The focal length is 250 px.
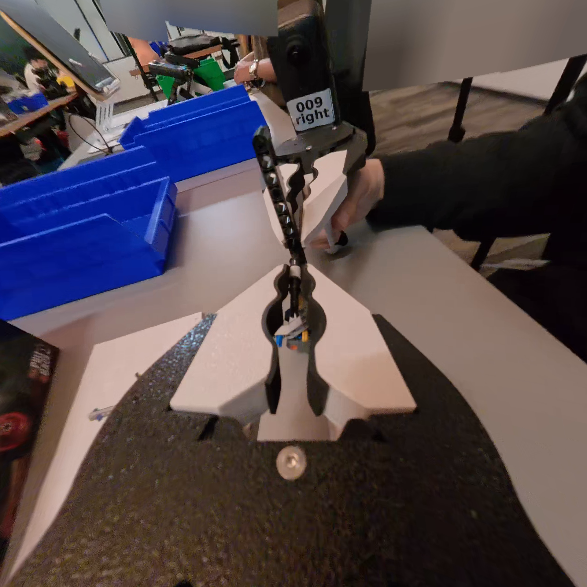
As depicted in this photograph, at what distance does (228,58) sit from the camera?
7.874ft

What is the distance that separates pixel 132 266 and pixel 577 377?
441 mm

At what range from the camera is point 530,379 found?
0.586 feet

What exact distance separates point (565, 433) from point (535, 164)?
9.51 inches

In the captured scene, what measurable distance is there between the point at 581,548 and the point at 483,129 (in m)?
2.76

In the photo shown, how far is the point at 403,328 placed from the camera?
22.3 cm

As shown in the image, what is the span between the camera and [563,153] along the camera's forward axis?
0.23 metres

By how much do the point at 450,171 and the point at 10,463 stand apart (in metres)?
0.47

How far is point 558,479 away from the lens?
0.14 metres

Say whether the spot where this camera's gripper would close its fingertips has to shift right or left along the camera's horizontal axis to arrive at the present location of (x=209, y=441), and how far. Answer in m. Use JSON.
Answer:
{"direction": "left", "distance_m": 0.020}

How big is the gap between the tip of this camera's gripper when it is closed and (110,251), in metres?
0.26

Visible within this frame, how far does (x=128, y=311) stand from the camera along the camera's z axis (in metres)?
0.31

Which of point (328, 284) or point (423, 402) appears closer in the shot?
point (423, 402)

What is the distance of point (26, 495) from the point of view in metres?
0.19

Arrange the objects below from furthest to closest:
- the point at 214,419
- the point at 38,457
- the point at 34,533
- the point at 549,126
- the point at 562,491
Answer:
the point at 549,126 > the point at 38,457 > the point at 34,533 > the point at 562,491 > the point at 214,419

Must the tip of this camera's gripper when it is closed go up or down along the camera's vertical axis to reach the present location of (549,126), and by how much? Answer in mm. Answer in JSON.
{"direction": "up", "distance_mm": 149}

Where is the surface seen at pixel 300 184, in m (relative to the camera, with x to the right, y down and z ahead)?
(0.006, -0.092, 0.207)

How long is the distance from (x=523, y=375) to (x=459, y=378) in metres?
0.04

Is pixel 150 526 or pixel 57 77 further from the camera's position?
pixel 57 77

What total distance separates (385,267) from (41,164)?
4125 millimetres

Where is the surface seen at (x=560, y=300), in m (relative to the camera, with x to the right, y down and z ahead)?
(0.267, 0.007, 0.246)

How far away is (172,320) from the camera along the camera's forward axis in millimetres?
280

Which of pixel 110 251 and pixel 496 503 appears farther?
pixel 110 251

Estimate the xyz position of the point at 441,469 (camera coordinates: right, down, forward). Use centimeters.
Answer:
(3.2, 3.8, 5.3)

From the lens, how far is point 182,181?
1.812ft

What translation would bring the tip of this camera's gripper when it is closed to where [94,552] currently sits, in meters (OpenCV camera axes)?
(-0.032, 0.056, -0.114)

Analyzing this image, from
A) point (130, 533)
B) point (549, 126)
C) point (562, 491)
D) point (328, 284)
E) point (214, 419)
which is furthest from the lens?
point (549, 126)
